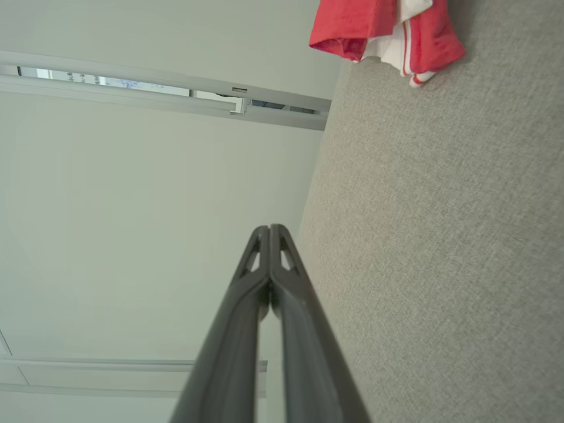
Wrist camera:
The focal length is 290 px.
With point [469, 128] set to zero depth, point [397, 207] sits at 55 mm.
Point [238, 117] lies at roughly 698 mm from the camera.
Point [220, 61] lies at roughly 633 mm from the camera.
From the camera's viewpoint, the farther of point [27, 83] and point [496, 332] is point [27, 83].
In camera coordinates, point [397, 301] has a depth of 215 mm.
